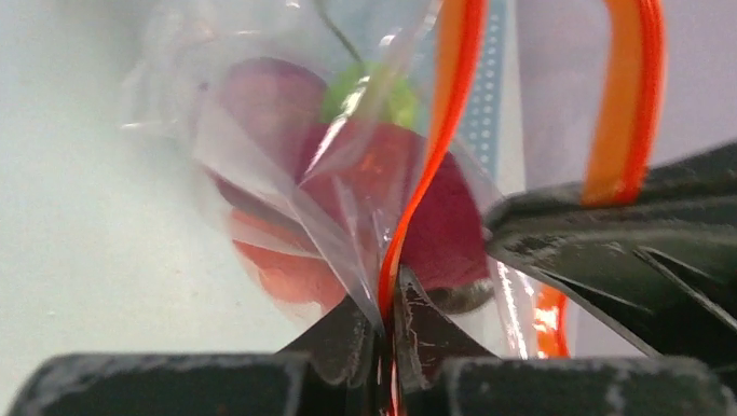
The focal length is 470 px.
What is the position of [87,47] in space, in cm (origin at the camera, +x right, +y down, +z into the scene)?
(-16.5, -9.5, 28.3)

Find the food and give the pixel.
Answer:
(364, 185)

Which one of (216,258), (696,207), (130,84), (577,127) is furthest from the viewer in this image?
(577,127)

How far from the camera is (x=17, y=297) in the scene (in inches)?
9.80

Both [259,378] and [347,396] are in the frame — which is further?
[347,396]

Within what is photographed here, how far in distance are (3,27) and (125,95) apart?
0.064m

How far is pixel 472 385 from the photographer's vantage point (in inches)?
1.43

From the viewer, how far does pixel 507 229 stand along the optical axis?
11.3 centimetres

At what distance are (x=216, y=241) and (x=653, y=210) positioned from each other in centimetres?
29.1

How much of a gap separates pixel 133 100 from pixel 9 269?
0.119 m

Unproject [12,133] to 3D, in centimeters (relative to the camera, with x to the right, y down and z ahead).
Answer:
(-18.7, -3.9, 25.3)

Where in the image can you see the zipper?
(450, 99)

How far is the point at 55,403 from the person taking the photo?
33mm

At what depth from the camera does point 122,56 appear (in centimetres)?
29.8

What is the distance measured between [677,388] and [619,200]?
8.6 centimetres

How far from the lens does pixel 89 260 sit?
0.902 feet

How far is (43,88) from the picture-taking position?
26.5cm

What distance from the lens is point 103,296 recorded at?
279 mm

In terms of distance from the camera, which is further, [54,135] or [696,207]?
[54,135]
